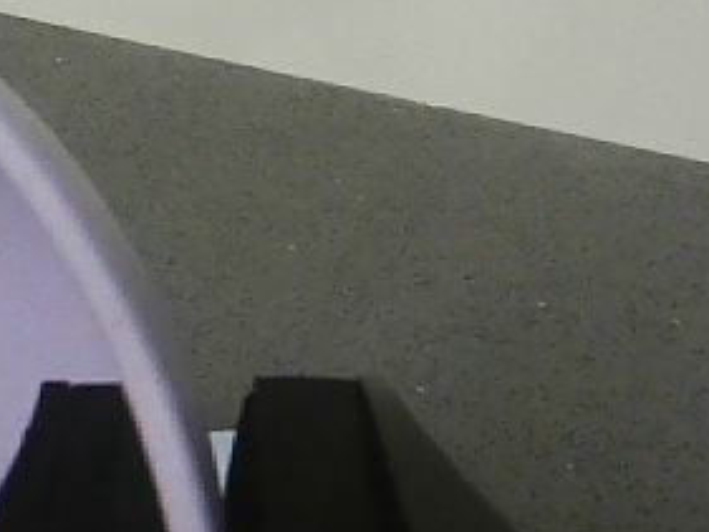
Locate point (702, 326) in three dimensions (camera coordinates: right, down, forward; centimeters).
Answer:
(16.0, 2.7, 61.2)

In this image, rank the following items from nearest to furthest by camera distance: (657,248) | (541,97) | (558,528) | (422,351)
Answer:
(558,528)
(422,351)
(657,248)
(541,97)

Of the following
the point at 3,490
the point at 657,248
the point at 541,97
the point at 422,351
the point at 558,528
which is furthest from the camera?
the point at 541,97

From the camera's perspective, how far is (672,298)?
0.624 metres

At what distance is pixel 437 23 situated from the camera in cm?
70.6

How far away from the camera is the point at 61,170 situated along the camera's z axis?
0.319 feet

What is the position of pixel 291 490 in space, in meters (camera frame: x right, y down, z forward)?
(-0.005, 0.017, 0.099)

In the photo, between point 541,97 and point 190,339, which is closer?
point 190,339

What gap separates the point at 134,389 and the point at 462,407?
0.481 metres

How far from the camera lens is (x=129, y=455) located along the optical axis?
9.9 centimetres

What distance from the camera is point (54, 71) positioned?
758 mm

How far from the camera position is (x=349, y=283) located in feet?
2.043

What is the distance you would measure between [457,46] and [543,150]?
0.075 metres

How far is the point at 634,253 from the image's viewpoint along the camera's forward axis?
64.8 centimetres

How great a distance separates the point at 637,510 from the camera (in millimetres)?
533

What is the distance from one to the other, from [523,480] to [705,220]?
20.2cm

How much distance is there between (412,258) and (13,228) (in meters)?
0.505

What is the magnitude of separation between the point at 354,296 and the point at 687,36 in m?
0.221

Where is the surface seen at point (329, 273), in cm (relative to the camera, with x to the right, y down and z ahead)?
(-1.2, 0.4, 62.9)

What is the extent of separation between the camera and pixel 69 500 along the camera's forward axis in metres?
0.093

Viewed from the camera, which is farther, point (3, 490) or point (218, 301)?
point (218, 301)

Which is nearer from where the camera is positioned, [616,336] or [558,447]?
[558,447]

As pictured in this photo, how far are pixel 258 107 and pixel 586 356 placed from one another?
0.823ft
